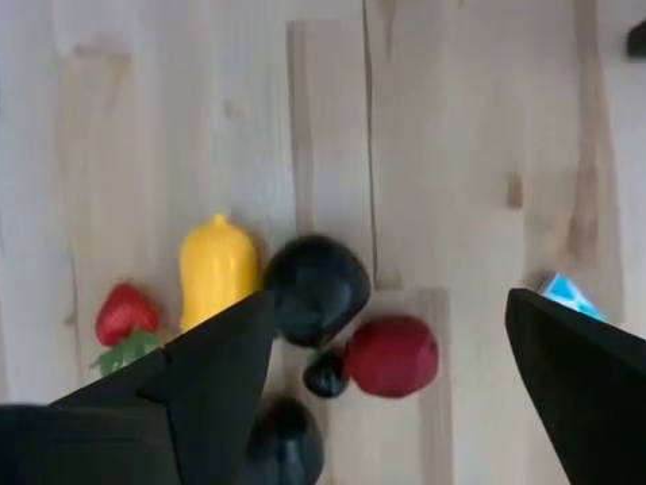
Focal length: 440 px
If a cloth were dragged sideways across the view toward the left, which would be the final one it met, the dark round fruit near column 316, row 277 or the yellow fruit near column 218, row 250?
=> the yellow fruit
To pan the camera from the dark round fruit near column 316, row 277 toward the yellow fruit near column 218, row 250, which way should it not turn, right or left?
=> right
